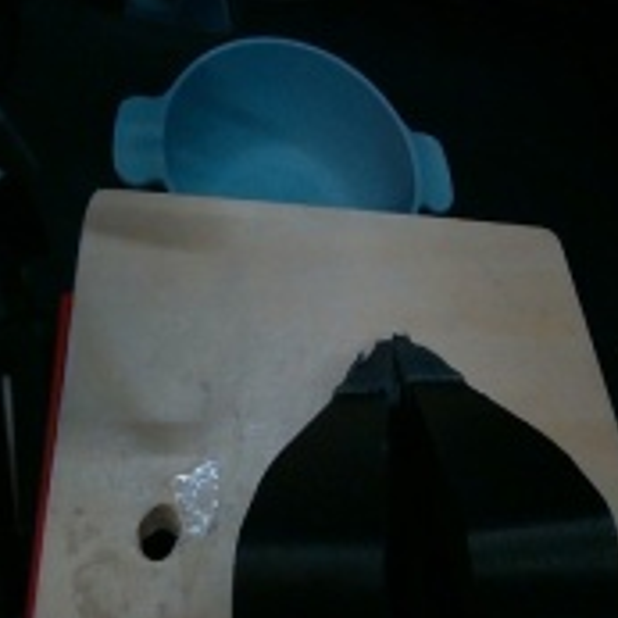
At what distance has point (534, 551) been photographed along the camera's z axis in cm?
6.9

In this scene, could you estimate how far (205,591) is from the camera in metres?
0.13

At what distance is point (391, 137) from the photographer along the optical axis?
319 mm

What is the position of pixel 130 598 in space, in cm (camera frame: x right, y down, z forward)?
(-3.8, 4.6, 12.3)

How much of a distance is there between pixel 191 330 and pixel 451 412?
0.259 ft

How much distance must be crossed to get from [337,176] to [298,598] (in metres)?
0.28

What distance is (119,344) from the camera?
0.15 metres

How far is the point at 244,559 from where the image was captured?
0.07 metres

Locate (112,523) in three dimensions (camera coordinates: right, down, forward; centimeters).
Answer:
(-4.3, 3.6, 12.9)

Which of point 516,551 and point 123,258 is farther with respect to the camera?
point 123,258

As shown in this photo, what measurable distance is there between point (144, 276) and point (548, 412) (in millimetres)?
120

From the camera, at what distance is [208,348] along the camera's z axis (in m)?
0.15

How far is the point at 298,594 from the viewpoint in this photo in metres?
0.07

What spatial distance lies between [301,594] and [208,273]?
101 mm

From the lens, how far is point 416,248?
18.0cm

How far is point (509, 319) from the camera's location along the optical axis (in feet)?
0.57

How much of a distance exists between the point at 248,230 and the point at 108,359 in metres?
0.05

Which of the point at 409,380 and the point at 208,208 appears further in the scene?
the point at 208,208

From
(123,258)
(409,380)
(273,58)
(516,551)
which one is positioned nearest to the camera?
(516,551)

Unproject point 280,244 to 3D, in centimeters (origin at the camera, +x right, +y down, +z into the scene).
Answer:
(-0.8, -1.5, 17.2)

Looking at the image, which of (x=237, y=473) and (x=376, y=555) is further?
(x=237, y=473)

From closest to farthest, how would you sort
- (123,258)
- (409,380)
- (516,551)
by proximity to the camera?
(516,551) < (409,380) < (123,258)

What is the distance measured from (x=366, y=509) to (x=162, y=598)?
6.6 cm
